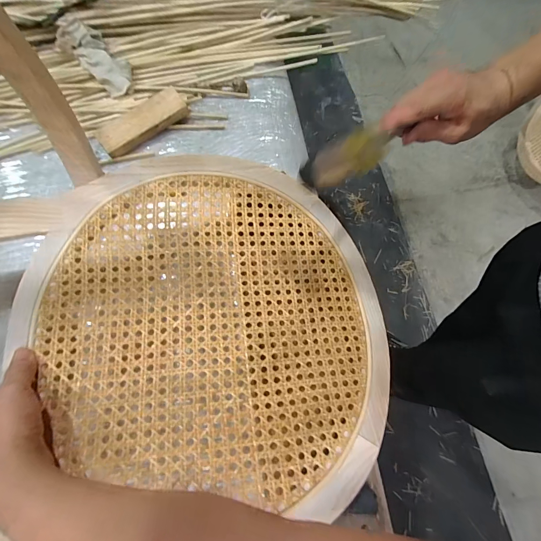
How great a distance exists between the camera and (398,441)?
3.572ft

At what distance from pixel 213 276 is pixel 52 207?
0.208 meters

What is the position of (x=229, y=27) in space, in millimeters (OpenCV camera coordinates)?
(-83, -493, 632)

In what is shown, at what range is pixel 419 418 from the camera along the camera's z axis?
111.9cm

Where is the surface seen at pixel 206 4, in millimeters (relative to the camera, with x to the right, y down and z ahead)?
(-126, -527, 617)

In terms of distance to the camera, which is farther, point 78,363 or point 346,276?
point 346,276

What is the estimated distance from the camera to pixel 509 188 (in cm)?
139.7

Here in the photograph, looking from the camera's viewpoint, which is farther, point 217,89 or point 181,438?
point 217,89

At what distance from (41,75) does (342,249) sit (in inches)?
15.40

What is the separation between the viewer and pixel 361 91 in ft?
5.205

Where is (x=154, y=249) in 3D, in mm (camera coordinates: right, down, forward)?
(-143, -26, 384)

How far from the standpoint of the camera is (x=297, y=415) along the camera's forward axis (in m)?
0.346

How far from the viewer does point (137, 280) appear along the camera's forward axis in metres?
0.373

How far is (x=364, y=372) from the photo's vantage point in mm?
389

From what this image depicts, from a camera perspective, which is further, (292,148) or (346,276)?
(292,148)

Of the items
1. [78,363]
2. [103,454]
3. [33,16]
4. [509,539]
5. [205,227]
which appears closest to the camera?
[103,454]

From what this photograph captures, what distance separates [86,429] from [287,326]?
23.9 centimetres

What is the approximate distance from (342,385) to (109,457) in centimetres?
25.9

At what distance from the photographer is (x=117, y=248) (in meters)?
0.378

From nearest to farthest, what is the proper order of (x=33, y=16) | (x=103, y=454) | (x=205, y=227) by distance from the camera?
(x=103, y=454)
(x=205, y=227)
(x=33, y=16)

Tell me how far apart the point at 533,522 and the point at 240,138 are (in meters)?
1.444

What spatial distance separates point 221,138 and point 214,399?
44.5cm

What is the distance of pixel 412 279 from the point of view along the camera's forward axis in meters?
1.268
